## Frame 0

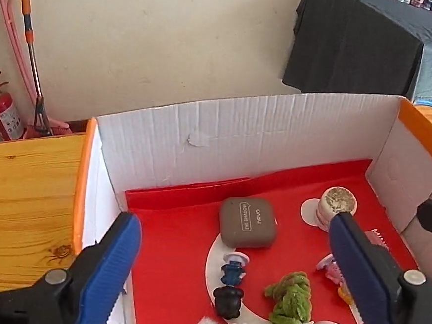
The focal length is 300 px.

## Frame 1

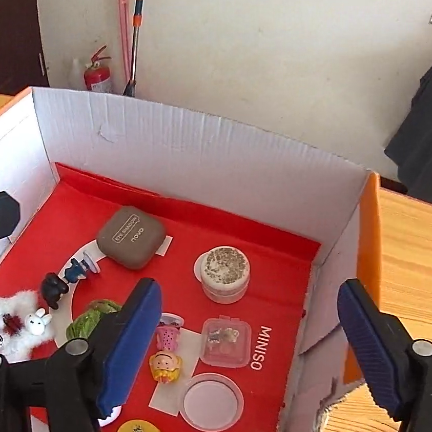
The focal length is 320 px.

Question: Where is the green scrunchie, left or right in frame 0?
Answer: Right

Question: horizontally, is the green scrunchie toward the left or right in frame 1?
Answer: Left

